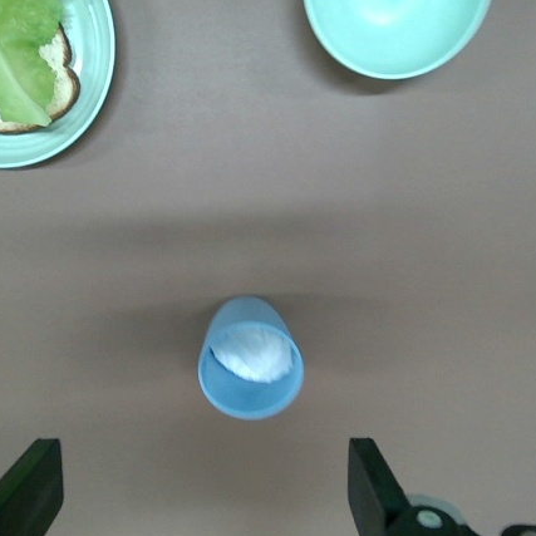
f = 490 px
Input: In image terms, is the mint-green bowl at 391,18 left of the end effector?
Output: Nope.
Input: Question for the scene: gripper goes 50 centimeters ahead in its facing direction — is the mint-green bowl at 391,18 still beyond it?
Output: Nope.
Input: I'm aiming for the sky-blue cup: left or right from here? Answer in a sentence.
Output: Pretty sure it's right.
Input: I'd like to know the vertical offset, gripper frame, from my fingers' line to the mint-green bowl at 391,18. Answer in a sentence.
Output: You need 24.3 centimeters up.
